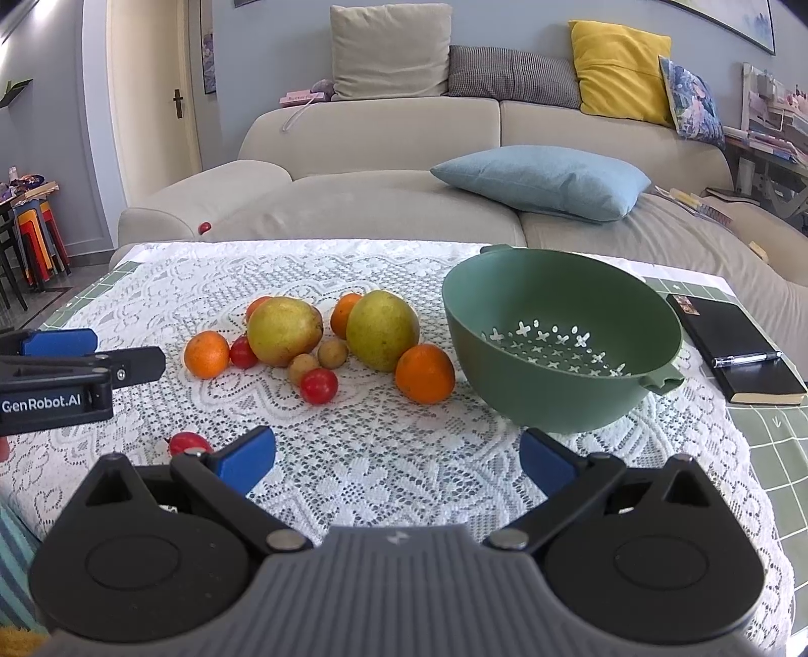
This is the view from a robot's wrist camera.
If this image were split down the middle into two tiles, which tile would hold the black notebook at 719,329, right or left?
Answer: Right
Suppose the image is rotated so its right edge becomes the top edge. Would the red fruit at 318,384 be above or below the green colander at 562,340?
Answer: Below
Starting your eye at the black notebook at 719,329 in the image and moving it to the red fruit at 318,384, does your gaze move right or left?
Answer: Left
Sharing only one half of the picture, left or right, which half would mostly leave out the green colander at 562,340?
Answer: Left
